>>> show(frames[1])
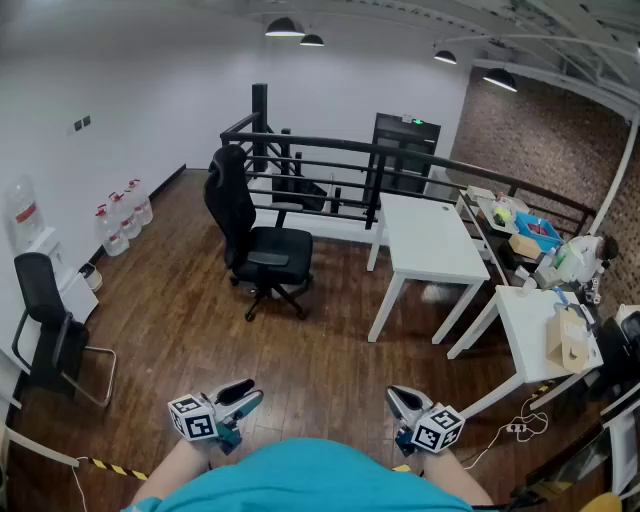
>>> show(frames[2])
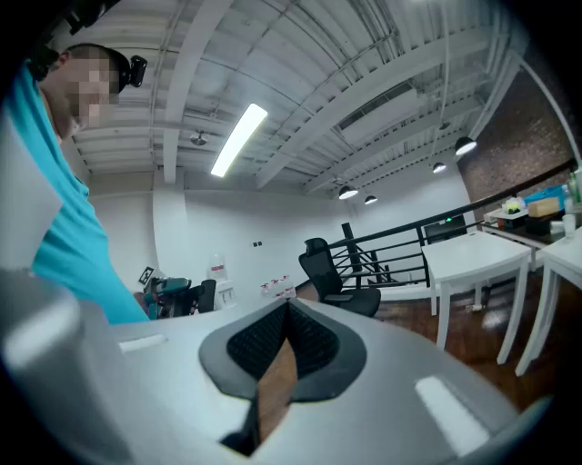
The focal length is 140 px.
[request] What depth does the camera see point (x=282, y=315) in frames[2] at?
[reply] 9.2 cm or so.
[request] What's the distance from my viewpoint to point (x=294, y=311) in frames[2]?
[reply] Maybe 8.9 cm.
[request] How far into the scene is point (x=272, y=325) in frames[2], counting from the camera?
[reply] Roughly 8.2 cm.
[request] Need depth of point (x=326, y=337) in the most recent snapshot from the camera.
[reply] 6.0 cm.
